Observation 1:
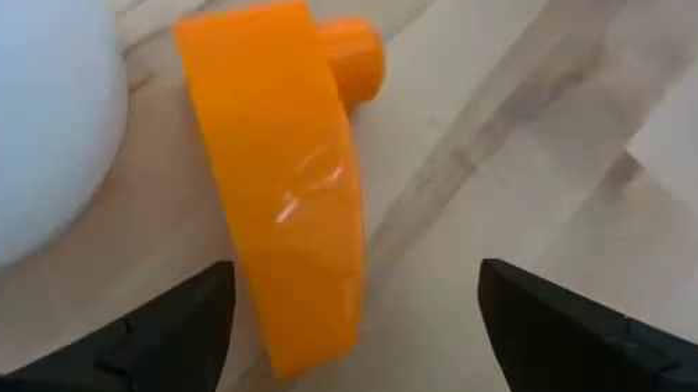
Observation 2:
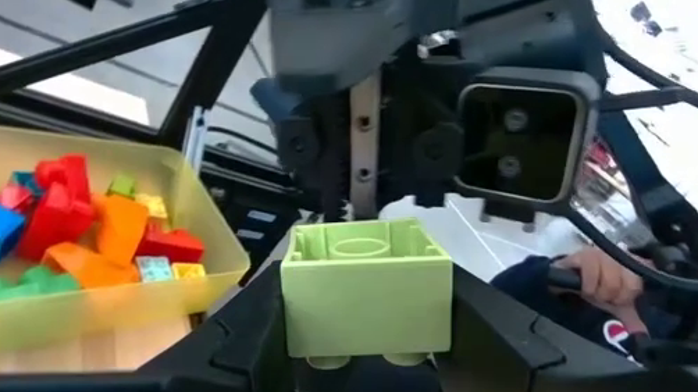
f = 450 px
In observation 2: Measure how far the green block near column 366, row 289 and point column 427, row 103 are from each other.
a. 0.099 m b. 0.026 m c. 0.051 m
a

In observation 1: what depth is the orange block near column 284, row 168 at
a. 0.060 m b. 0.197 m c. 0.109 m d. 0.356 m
c

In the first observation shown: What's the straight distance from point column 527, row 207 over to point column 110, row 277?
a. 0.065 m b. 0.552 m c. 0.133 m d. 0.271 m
c

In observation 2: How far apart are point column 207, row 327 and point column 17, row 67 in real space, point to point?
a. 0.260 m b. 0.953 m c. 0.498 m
c

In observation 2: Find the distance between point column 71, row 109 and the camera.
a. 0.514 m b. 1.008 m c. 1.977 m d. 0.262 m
a

